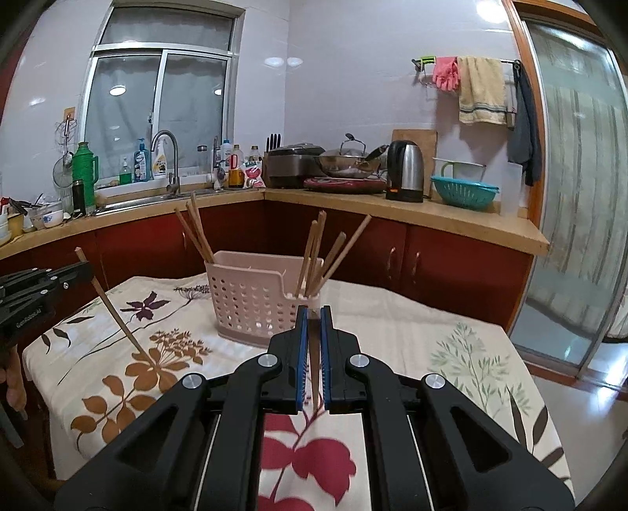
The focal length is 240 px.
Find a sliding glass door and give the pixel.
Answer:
(581, 197)

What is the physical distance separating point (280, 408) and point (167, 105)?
1.86 m

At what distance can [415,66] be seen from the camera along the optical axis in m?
0.92

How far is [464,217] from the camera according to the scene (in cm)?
61.4

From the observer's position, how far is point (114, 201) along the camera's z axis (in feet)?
3.28

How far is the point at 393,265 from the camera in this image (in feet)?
2.41

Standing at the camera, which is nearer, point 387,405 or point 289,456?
point 387,405

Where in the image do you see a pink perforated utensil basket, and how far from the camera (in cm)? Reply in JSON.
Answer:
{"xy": [251, 303], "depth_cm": 36.5}

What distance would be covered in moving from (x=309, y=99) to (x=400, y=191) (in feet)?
3.90

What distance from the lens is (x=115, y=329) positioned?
1.209 ft

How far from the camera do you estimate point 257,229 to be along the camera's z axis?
1169 millimetres

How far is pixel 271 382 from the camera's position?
0.237ft

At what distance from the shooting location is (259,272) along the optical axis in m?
0.34

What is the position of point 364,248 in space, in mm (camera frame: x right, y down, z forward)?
(164, -16, 800)

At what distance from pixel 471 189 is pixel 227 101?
1676 millimetres

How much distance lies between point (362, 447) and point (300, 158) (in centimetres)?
120.4

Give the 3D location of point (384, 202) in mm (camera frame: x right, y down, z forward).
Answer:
(236, -171, 784)

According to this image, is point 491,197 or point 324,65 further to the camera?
point 324,65
